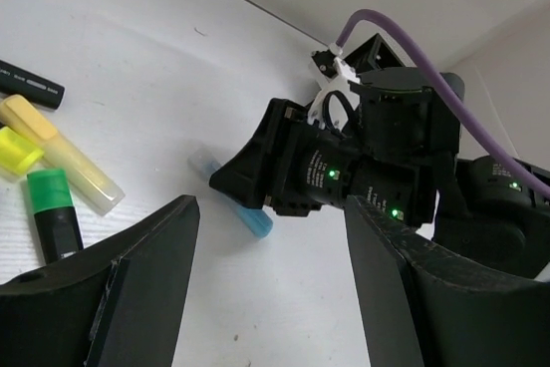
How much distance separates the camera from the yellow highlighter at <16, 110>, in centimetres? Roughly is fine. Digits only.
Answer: 29
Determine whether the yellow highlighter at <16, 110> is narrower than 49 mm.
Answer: Yep
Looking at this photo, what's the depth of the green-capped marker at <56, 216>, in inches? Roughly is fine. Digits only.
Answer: 11
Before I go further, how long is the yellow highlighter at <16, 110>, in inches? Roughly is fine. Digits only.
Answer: 4
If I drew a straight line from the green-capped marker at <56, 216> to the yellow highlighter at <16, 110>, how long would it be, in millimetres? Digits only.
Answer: 89
